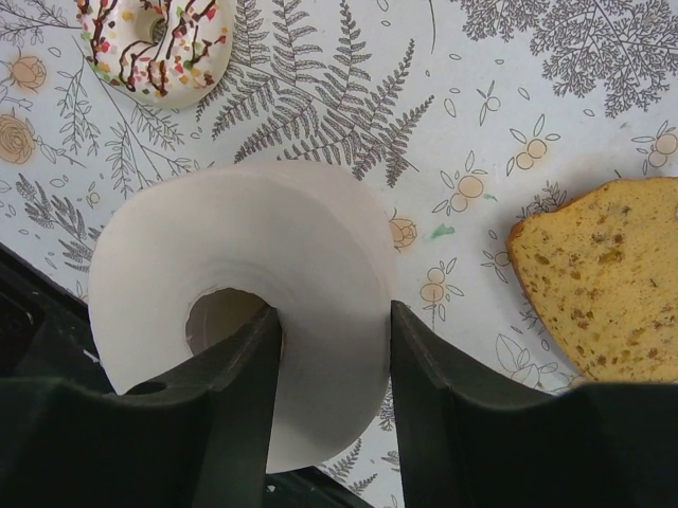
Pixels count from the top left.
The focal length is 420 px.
Question: How much distance lies between point (261,78) and point (512,65), point to point, in millimeters? Roughly is fine.
Answer: Around 124 millimetres.

Question: At what distance from the camera does point (21,356) appear, in millimeters? Roughly is fine.
Answer: 275 millimetres.

Question: Checking: how far is point (295,95) from point (48,72), in millimeters? Roughly is fine.
Answer: Roughly 137 millimetres.

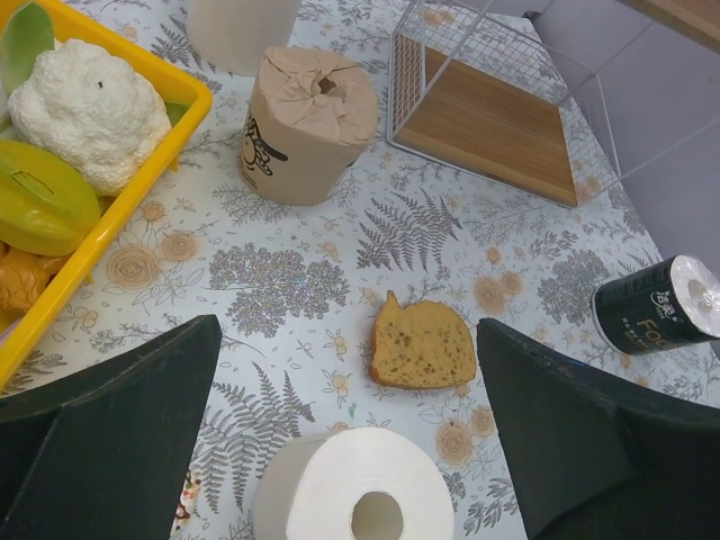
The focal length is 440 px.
Question: How much distance lies between point (370,242) and point (469,377), point to point, in millimeters? Roughly is fine.
Answer: Around 167 millimetres.

Question: At what distance from the camera does point (370,242) appear, in millimeters? Roughly is fine.
Answer: 464 millimetres.

Question: Checking: how far is point (203,396) from point (419,83), in millimeters? Roughly is fine.
Answer: Roughly 480 millimetres.

